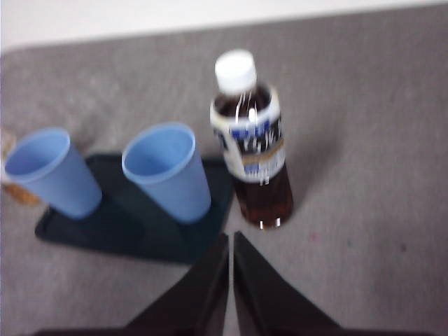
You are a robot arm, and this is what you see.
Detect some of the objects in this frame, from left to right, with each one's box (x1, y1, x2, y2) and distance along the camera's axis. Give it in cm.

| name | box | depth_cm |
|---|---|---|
| blue cup | [5, 127, 102, 219] | 42.0 |
| black tray | [35, 154, 232, 263] | 42.0 |
| blue cup | [122, 122, 211, 223] | 39.1 |
| dark brown bottle | [211, 50, 293, 230] | 25.0 |

